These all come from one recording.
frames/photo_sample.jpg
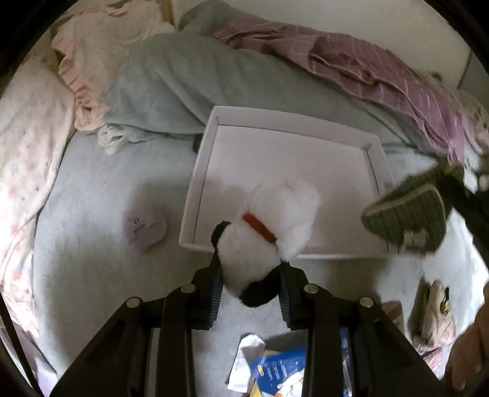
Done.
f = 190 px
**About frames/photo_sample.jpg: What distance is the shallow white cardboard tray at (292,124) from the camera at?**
10.1 in

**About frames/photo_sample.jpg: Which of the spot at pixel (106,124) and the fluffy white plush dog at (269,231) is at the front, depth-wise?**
the fluffy white plush dog at (269,231)

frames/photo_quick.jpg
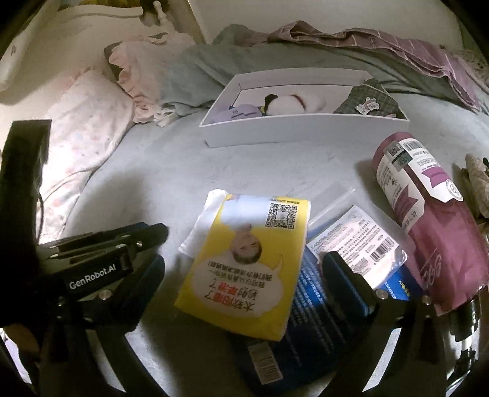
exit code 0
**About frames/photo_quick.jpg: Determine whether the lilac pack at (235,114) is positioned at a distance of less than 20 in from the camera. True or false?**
true

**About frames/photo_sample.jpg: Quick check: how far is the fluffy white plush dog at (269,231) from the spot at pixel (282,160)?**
6.6 in

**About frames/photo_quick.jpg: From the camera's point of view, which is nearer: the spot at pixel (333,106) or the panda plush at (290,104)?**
the panda plush at (290,104)

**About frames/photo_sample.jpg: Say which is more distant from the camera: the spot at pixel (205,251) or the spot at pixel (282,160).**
the spot at pixel (282,160)

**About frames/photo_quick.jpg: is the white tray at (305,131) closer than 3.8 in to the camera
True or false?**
false

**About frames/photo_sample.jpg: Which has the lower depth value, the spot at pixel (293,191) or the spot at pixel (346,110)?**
the spot at pixel (293,191)

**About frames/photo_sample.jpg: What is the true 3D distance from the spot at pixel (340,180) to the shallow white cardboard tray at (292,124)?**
4.2 in

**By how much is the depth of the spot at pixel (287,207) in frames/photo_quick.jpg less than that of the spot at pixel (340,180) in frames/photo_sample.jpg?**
4.6 in

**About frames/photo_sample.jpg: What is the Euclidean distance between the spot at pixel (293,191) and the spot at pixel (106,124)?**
15.1 in

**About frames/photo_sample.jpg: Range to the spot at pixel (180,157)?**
10.7 in

